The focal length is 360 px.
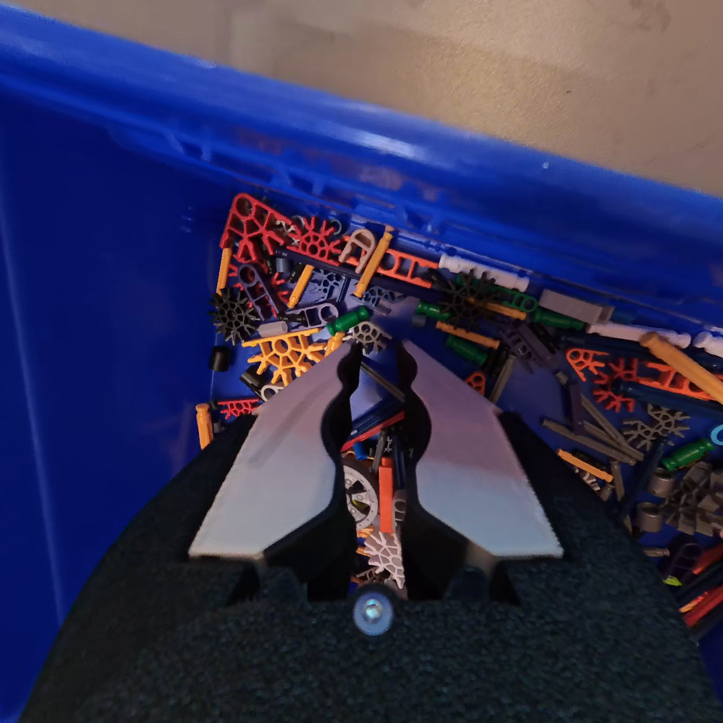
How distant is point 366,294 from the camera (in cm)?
15.0

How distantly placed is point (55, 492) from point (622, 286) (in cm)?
17.4

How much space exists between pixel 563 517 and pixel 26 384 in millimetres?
139

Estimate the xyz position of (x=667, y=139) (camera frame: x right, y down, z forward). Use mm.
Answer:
(98, -70, 114)

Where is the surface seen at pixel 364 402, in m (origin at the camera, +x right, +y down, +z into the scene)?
(0.002, 0.020, 0.165)

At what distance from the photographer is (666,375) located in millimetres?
126

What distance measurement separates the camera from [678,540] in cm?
14.6

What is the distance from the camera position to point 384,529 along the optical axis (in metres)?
0.170

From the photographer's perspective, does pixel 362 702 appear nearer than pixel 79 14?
Yes

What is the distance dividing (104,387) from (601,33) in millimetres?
194

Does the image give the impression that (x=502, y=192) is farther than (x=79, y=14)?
No

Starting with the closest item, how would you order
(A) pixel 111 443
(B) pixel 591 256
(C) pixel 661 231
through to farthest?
(C) pixel 661 231 → (B) pixel 591 256 → (A) pixel 111 443

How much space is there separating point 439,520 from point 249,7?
173mm

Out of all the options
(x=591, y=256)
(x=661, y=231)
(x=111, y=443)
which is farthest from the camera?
(x=111, y=443)

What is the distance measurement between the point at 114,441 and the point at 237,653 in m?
0.120

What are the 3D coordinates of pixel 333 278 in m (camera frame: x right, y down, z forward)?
(-0.011, -0.033, 0.151)

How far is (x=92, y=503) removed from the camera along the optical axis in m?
0.137

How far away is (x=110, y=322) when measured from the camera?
0.402 ft

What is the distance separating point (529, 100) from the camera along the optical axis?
0.121 meters

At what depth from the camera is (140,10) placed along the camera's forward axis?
0.142 meters

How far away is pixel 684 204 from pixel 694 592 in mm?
195

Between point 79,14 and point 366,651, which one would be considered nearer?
point 366,651

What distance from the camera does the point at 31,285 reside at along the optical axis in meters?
0.099
